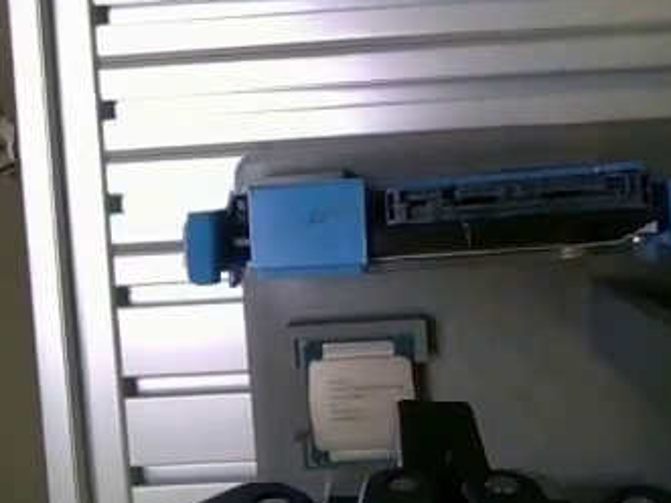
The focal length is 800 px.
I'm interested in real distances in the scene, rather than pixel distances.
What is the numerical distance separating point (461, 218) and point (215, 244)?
0.177 feet

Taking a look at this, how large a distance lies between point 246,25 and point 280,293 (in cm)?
11.1

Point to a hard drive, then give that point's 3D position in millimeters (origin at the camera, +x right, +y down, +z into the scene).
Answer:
[451, 220], at (26, -7, 177)

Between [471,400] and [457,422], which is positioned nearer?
[457,422]

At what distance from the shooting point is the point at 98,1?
0.329 m

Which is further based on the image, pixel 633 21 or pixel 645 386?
pixel 633 21

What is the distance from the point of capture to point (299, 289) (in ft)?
1.084

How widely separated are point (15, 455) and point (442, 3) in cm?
111.4

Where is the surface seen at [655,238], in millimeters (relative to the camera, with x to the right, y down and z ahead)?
(72, -3, 177)

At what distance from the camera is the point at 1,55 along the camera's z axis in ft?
3.792

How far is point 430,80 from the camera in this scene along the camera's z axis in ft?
1.067

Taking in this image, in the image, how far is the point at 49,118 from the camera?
336mm

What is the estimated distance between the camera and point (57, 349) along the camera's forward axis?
34.5 centimetres

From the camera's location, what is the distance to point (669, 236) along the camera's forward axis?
0.171 meters

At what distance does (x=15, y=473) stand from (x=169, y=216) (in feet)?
3.388

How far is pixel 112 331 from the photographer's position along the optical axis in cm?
34.5

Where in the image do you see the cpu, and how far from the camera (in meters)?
[359,394], 0.319 meters

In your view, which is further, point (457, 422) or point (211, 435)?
point (211, 435)

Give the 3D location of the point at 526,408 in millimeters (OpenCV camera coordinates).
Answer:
(79, 65, 330)
